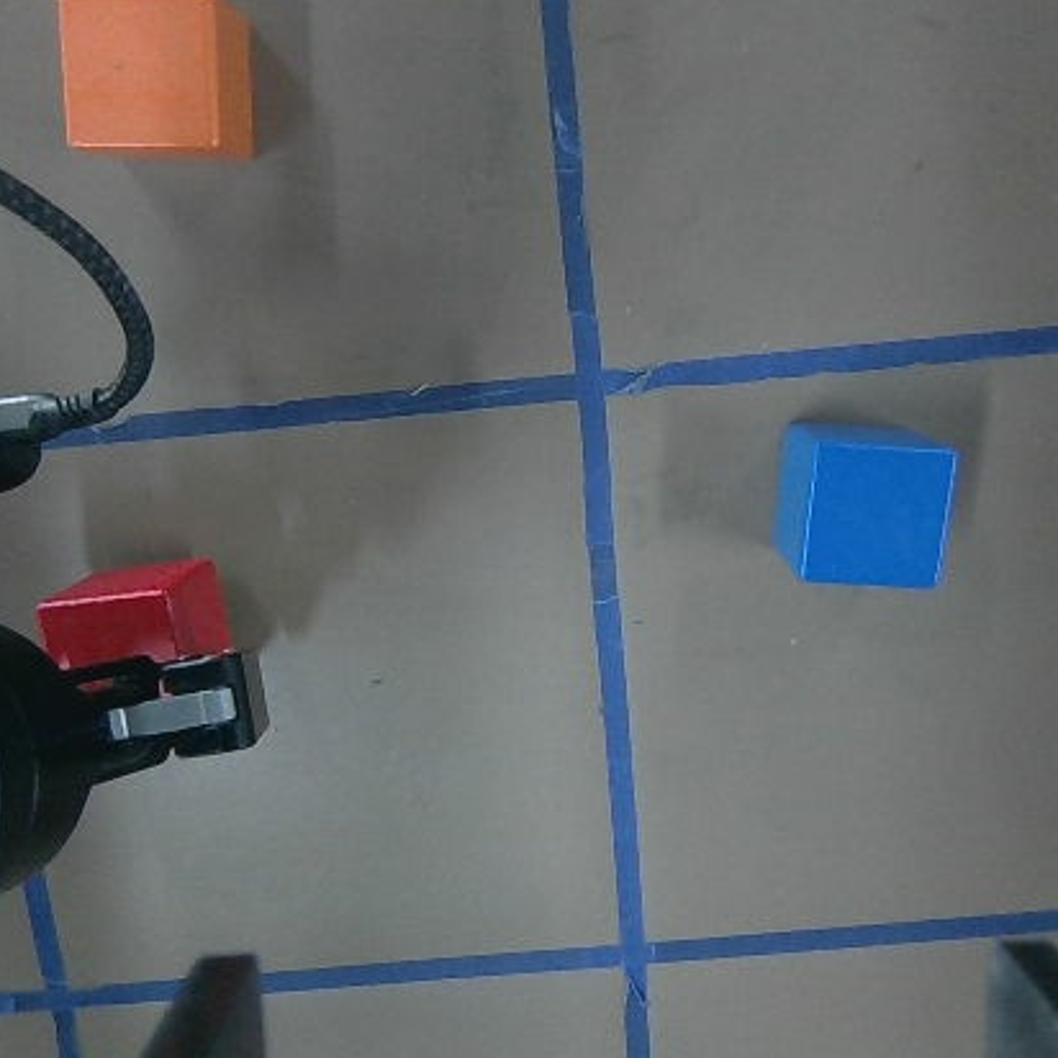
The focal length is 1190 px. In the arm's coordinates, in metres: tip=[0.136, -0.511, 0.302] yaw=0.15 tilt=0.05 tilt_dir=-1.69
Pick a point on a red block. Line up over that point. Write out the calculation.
Red block: at (160, 609)
Spot straight below the gripper: (573, 565)
Gap right in the picture ≈ -0.142 m
Gap up in the picture ≈ -0.003 m
Picture right, in the arm's axes = (cos(yaw), sin(yaw)) = (cos(0.15), sin(0.15)) = (0.989, 0.149)
Picture up, in the arm's axes = (-sin(yaw), cos(yaw)) = (-0.149, 0.989)
Move = gap right × picture right + gap up × picture up = -0.142 × (0.989, 0.149) + (-0.003) × (-0.149, 0.989) = (-0.140, -0.024) m
Goal = tip + move = (0.136, -0.511) + (-0.140, -0.024) = (-0.004, -0.535) m
Length of the move = √((-0.140)² + (-0.024)²) = 0.142 m
Already lined up (within 0.02 m)? 0.142 ≥ 0.02, so no
